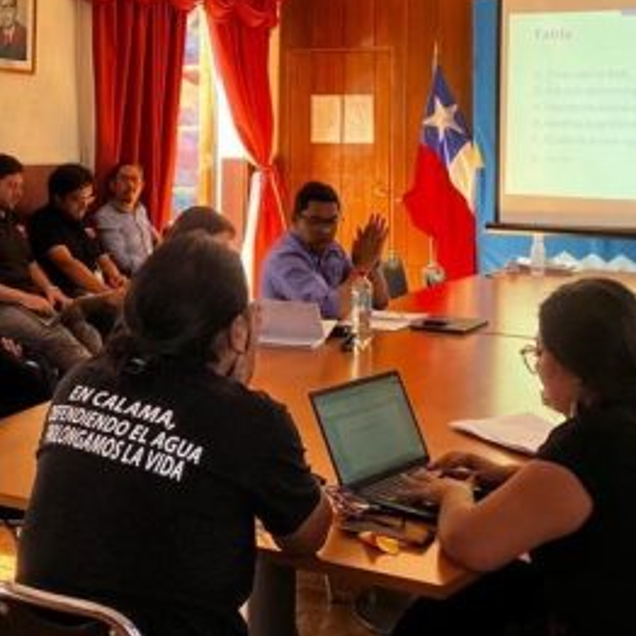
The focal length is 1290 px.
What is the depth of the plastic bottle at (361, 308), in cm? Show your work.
Opposite edges: (361, 275), (361, 349)
Actual span ≈ 22.6 cm
Span in the image = 349 - 275 = 74 px
Depth = focal length × actual span / span in the image = 1290 × 22.6 / 74 = 394.0 cm
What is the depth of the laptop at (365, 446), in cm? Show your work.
Opposite edges: (377, 373), (429, 522)
Actual span ≈ 30.0 cm
Span in the image = √((429 - 377)² + (522 - 373)²) = 158 px
Depth = focal length × actual span / span in the image = 1290 × 30.0 / 158 = 244.9 cm
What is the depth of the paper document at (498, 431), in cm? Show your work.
Opposite edges: (452, 422), (542, 444)
Actual span ≈ 20.4 cm
Span in the image = √((542 - 452)² + (444 - 422)²) = 93 px
Depth = focal length × actual span / span in the image = 1290 × 20.4 / 93 = 283.0 cm
